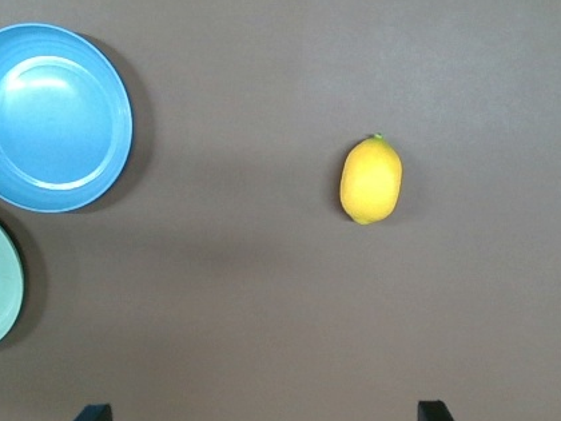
### Compute the depth of the point at x=266, y=368 in camera coordinates. Measure in centimeters. Digits only.
61.8

### Tell me which of the point at x=176, y=345 and the lemon @ x=370, y=182 is more distant from the lens.
point at x=176, y=345

### Give the depth of the point at x=505, y=210 relative to the camera. Measure in centimeters. Digits only.
55.7

### Say the depth of the point at x=35, y=205. Measure in centimeters. Digits only.
58.2

